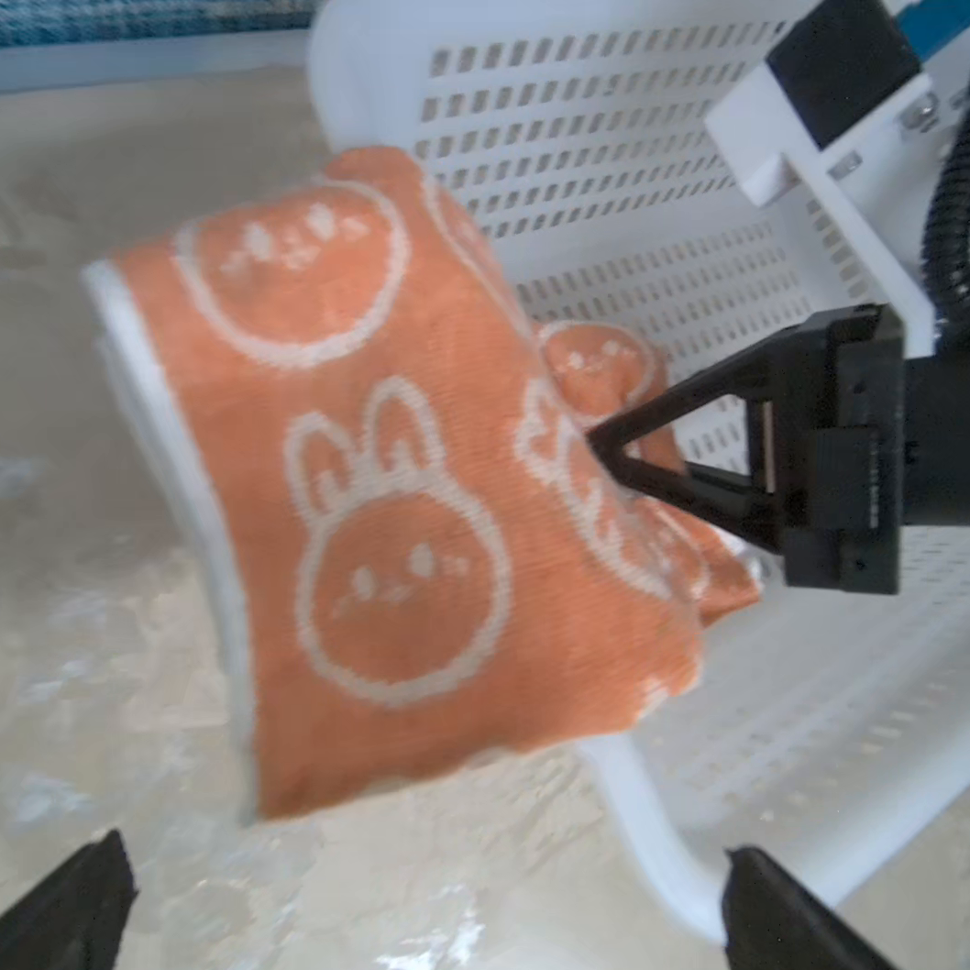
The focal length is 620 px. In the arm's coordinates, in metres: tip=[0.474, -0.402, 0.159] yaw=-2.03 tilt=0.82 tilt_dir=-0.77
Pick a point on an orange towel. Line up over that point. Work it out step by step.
Orange towel: pixel (454, 605)
Going straight down, the gripper lands at: (295, 804)
Gap right in the image ≈ 0.017 m
Gap up in the image ≈ 0.047 m
Image right, in the arm's axes = (cos(yaw), sin(yaw)) = (cos(-2.03), sin(-2.03)) = (-0.443, -0.896)
Image up, in the arm's axes = (-sin(yaw), cos(yaw)) = (0.896, -0.443)
Move = gap right * image right + gap up * image up = 0.017 * (-0.443, -0.896) + 0.047 * (0.896, -0.443) = (0.035, -0.036) m
Goal = tip + move = (0.474, -0.402) + (0.035, -0.036) = (0.509, -0.438) m
Length of the move = sqrt(0.035^2 + (-0.036)^2) = 0.050 m
Already lined up (within 0.02 m)? 0.050 >= 0.02, so no
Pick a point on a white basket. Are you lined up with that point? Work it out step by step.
White basket: pixel (857, 704)
Going straight down, the gripper lands at: (295, 804)
Gap right in the image ≈ 0.180 m
Gap up in the image ≈ 0.031 m
Image right, in the arm's axes = (cos(yaw), sin(yaw)) = (cos(-2.03), sin(-2.03)) = (-0.443, -0.896)
Image up, in the arm's axes = (-sin(yaw), cos(yaw)) = (0.896, -0.443)
Move = gap right * image right + gap up * image up = 0.180 * (-0.443, -0.896) + 0.031 * (0.896, -0.443) = (-0.052, -0.175) m
Goal = tip + move = (0.474, -0.402) + (-0.052, -0.175) = (0.422, -0.577) m
Length of the move = sqrt((-0.052)^2 + (-0.175)^2) = 0.183 m
Lined up (within 0.02 m)? 0.183 >= 0.02, so no
